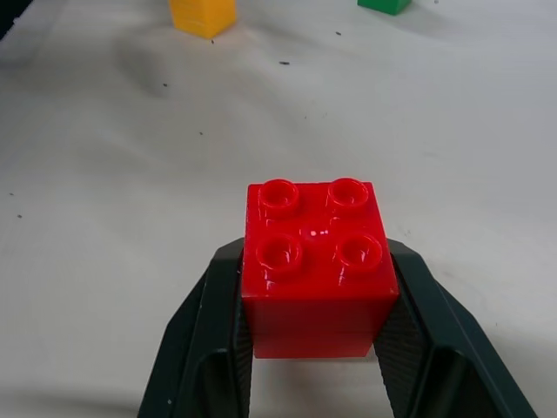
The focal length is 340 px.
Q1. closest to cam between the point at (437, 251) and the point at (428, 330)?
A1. the point at (428, 330)

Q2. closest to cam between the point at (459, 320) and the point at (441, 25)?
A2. the point at (459, 320)

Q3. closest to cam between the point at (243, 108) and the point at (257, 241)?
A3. the point at (257, 241)

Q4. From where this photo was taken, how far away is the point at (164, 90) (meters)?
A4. about 0.183 m

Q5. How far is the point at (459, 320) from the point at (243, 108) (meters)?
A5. about 0.142 m

